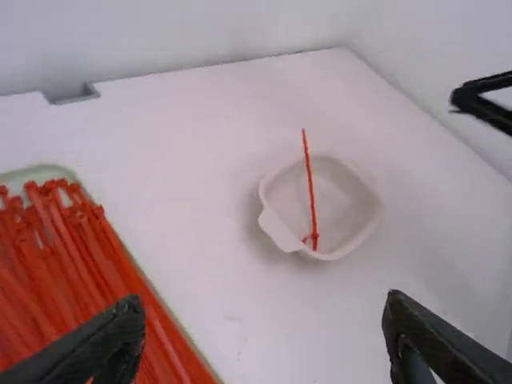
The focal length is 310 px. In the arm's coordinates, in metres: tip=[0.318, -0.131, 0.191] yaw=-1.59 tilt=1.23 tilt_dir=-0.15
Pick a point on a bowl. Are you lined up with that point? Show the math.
Bowl: pixel (280, 228)
Spot straight below the gripper: below the image
Gap right in the image ≈ 0.085 m
Gap up in the image ≈ 0.178 m
Image right, in the arm's axes = (cos(yaw), sin(yaw)) = (cos(-1.59), sin(-1.59)) = (-0.019, -1.000)
Image up, in the arm's axes = (-sin(yaw), cos(yaw)) = (1.000, -0.019)
Move = gap right · image right + gap up · image up = 0.085 · (-0.019, -1.000) + 0.178 · (1.000, -0.019) = (0.176, -0.088) m
Target = tip + move = (0.318, -0.131) + (0.176, -0.088) = (0.494, -0.219) m
Length of the move = √(0.176² + (-0.088)²) = 0.197 m
Lined up (within 0.02 m)? 0.197 ≥ 0.02, so no
